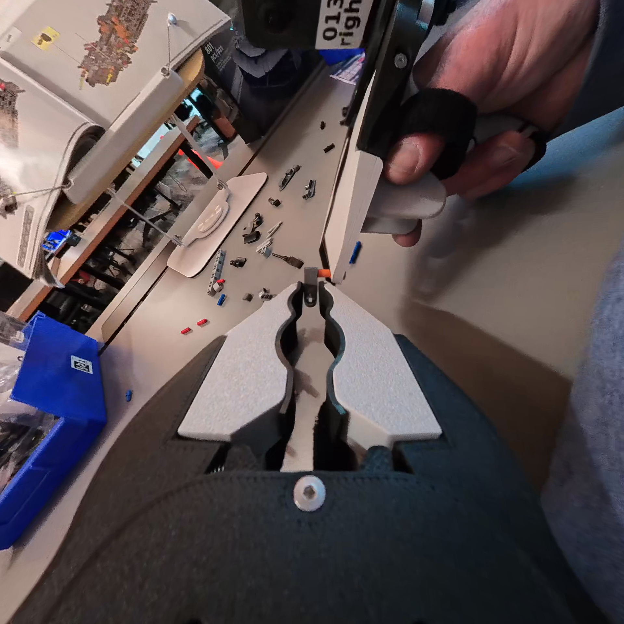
Which lies at a shorter distance from the camera: the stand @ (123,140) or the orange pin @ (323,272)?
Answer: orange pin
Distance of the blue bin @ (50,422) from the lens? In cm, please. Digits only.
Answer: 31.2
Give me the difference in range between the surface at (554,251) and the surface at (403,132), the first being farther. In cm, please. Digits only.
Answer: 3.1
